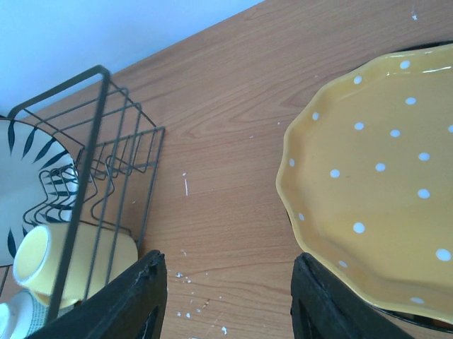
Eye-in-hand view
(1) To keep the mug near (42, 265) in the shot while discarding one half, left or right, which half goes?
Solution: Right.
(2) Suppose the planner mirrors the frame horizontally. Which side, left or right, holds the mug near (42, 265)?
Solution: Right.
